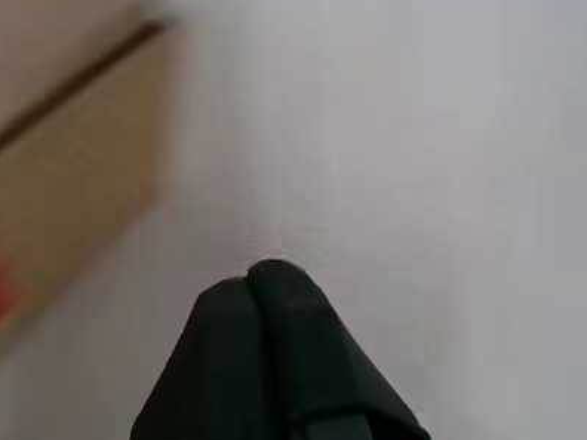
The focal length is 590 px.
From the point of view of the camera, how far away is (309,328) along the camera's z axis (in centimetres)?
7.1

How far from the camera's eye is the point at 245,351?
68 mm

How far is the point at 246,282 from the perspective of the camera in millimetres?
87

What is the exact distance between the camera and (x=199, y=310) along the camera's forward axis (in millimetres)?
78

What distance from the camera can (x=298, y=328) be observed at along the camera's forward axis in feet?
0.230

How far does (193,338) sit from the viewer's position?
0.236 ft

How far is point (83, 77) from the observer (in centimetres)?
9.3
